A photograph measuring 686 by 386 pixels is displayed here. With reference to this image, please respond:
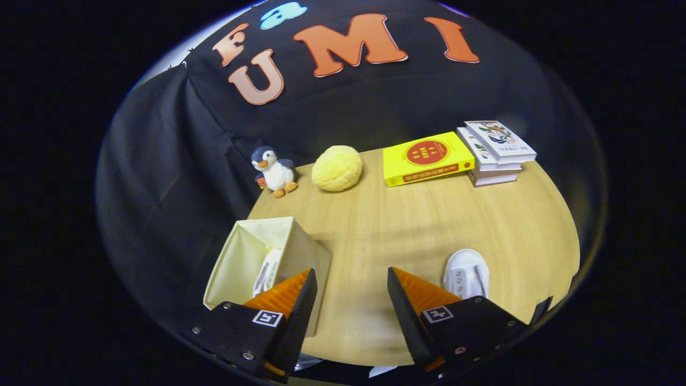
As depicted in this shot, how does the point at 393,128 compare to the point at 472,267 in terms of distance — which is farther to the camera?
the point at 393,128

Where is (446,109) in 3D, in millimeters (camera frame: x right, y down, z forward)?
(365, -388, 496)

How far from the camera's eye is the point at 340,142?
0.753m

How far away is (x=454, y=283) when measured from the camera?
22.3 centimetres

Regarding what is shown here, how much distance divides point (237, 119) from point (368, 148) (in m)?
0.750

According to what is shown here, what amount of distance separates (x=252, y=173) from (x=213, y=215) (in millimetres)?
389

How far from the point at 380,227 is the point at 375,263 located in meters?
0.103

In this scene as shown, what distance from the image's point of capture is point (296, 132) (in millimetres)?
761

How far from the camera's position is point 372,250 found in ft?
1.235

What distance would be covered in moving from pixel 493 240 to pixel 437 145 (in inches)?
13.95

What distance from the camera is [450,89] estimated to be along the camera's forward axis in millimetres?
424

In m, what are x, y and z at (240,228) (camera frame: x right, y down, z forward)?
(-0.255, 0.077, 0.358)

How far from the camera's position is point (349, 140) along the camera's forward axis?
0.734 meters

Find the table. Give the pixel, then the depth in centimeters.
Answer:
(408, 225), 38.8 centimeters

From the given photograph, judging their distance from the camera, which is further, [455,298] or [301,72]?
[301,72]

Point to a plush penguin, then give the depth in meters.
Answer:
(274,170), 0.614 meters

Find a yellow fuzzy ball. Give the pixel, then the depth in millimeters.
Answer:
[336, 169], 490 millimeters

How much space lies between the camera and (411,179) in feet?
1.508

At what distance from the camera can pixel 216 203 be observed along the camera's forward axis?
32.95 inches

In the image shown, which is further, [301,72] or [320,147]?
[320,147]

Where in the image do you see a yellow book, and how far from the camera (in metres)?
(426,158), 0.451 metres

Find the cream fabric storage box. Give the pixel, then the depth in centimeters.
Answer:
(244,252), 35.8 centimeters
